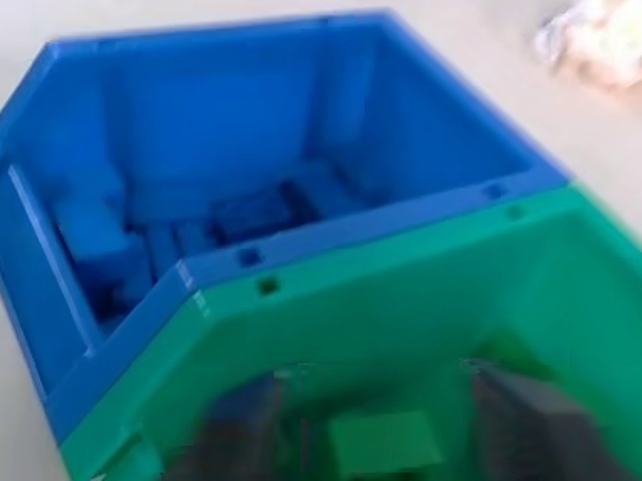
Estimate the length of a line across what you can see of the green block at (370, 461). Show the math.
Real size: about 3.3 cm
Opposite edges: (331, 464), (441, 458)
Size in the image = sqrt((441 - 331)^2 + (464 - 458)^2) = 110 px
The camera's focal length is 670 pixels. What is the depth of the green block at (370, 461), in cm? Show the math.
Distance = focal length * real size / size in the image = 670 * 3.3 / 110 = 20.1 cm
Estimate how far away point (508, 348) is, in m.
0.25
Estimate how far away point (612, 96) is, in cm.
45.2
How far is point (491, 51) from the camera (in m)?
0.47
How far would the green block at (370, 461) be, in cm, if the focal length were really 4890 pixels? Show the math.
Distance = focal length * real size / size in the image = 4890 * 3.3 / 110 = 146.7 cm
